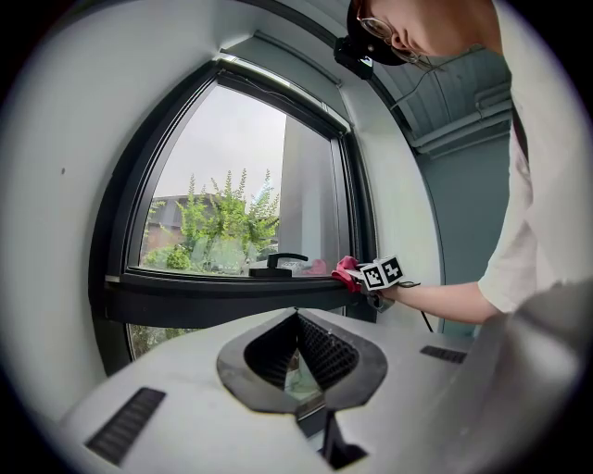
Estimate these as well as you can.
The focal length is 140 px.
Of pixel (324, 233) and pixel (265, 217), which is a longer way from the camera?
Pixel (324, 233)
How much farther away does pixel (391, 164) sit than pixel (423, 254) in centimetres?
11.5 centimeters
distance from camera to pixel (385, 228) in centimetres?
49.2 centimeters
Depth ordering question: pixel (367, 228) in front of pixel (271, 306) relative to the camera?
No
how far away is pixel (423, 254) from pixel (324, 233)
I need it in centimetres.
37.3 centimeters
